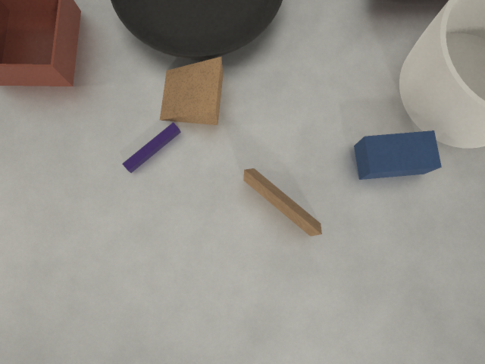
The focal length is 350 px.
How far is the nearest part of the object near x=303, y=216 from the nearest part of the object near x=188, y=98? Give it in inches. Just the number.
2
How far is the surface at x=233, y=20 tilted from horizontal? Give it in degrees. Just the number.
0
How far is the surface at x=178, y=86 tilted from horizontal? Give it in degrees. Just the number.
32
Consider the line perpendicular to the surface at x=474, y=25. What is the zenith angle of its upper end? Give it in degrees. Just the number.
85
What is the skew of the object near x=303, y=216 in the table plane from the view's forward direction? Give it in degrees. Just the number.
53
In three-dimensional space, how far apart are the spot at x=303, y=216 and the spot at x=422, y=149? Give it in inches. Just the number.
5
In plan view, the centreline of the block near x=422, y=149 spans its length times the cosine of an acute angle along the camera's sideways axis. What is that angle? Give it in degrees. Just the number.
5
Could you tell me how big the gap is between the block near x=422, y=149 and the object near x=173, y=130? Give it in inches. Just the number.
7
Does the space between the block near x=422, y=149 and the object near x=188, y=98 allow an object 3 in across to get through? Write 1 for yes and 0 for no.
1
